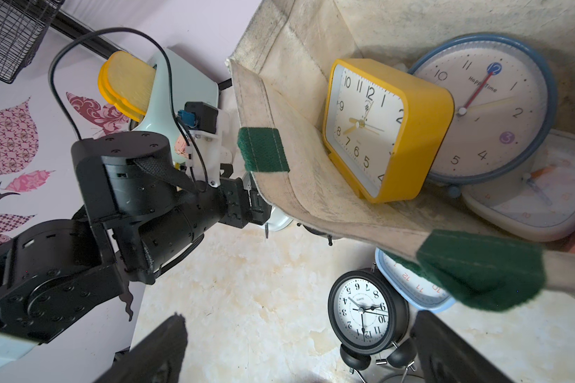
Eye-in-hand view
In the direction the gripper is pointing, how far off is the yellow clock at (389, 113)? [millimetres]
141 millimetres
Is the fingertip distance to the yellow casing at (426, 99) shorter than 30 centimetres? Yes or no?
yes
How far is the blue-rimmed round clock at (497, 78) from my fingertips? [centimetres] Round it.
25 centimetres
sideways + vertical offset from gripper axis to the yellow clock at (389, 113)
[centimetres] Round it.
7 centimetres to the right, 6 centimetres up
